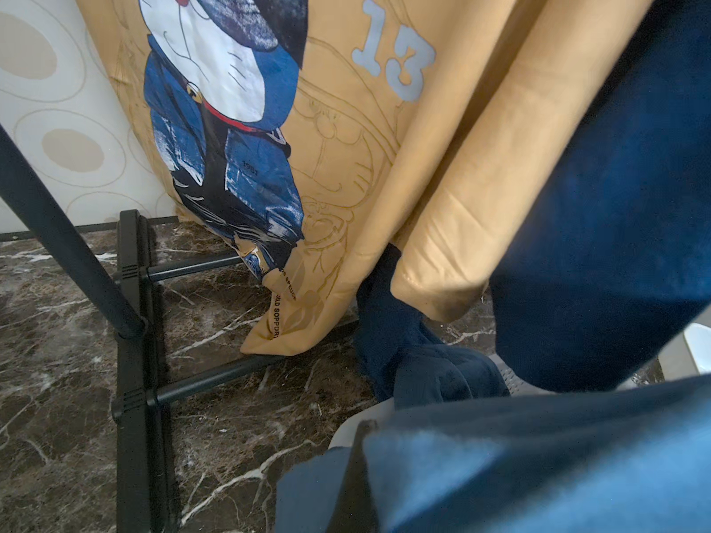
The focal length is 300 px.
Operator: Looking at this photo, what's the depth of the spot at (514, 33)?
a. 3 inches
b. 4 inches
Robot: b.
Operator: Looking at this photo, what's the depth of the spot at (485, 195)?
a. 10 inches
b. 5 inches
c. 20 inches
d. 2 inches
Robot: b.
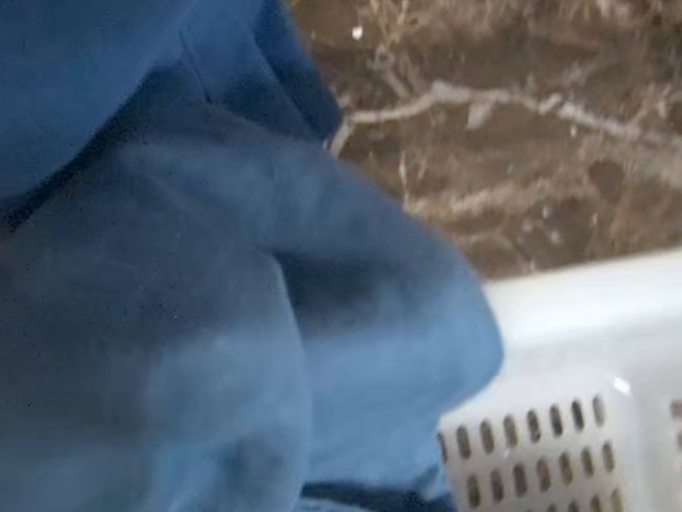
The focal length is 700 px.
Operator: Looking at this photo, what's the depth of the spot at (328, 226)?
a. 3 inches
b. 27 inches
c. 6 inches
d. 13 inches
Robot: c.
Operator: Looking at this photo, what's the depth of the spot at (355, 84)?
a. 11 inches
b. 3 inches
c. 6 inches
d. 20 inches
Robot: a.
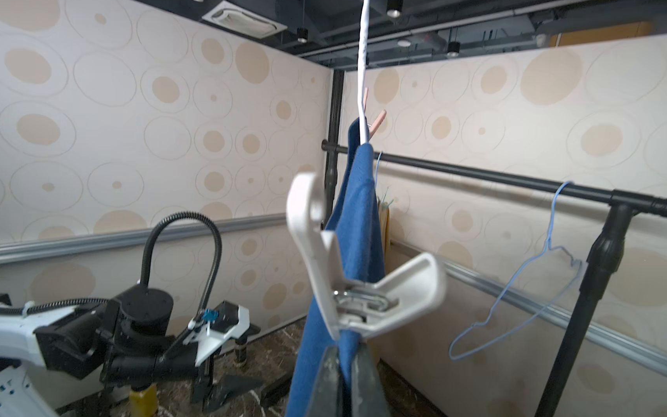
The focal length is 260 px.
Operator: Looking at this photo, what's the depth of the spot at (177, 56)?
a. 27 inches
b. 13 inches
Robot: a.
Operator: Looking at this photo, what's the depth of the spot at (113, 219)?
a. 76 inches
b. 16 inches
c. 45 inches
d. 27 inches
Robot: d.
